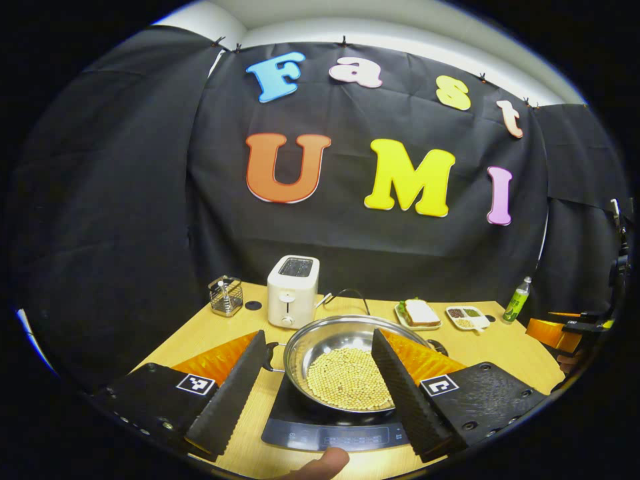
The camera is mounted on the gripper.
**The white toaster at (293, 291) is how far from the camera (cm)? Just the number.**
47.5

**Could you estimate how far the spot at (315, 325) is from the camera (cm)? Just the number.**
37.5

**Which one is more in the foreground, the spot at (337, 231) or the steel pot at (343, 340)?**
steel pot at (343, 340)

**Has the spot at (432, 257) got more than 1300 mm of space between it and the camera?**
no

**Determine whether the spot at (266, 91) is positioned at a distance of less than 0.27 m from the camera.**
no

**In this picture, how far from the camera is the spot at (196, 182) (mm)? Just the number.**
696

